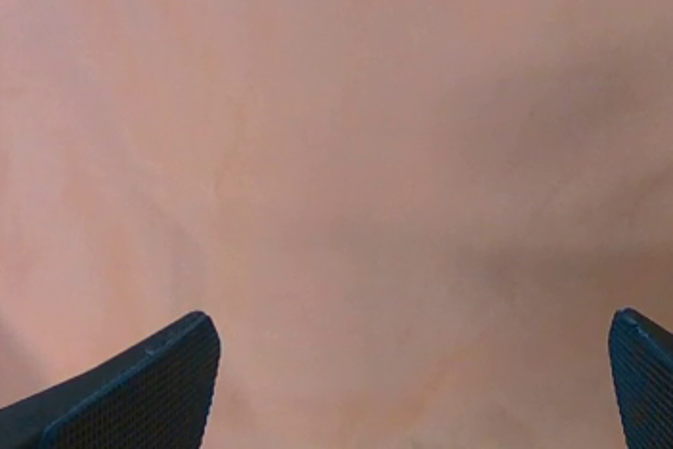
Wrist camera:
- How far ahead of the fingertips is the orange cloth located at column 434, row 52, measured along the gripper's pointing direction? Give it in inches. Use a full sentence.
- Counting only the direction the gripper points, the orange cloth located at column 434, row 52 is ahead of the jaw tips by 3.6 inches.
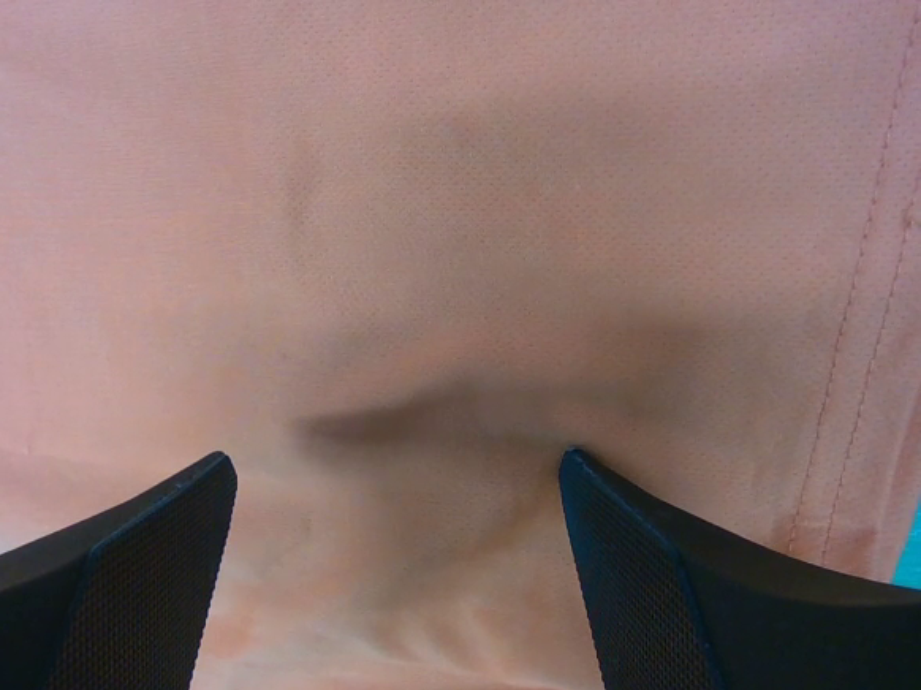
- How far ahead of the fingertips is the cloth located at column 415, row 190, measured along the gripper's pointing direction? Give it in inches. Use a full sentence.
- Counting only the direction the gripper points, the cloth located at column 415, row 190 is ahead of the jaw tips by 1.7 inches.
